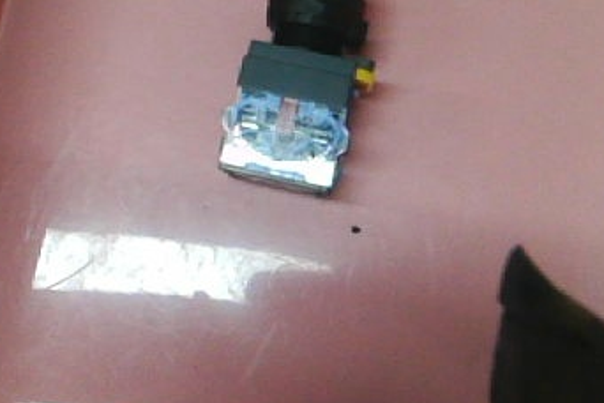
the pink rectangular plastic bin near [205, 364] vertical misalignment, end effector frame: Down: 9.2 cm.
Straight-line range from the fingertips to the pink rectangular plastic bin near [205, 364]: 15.4 cm.
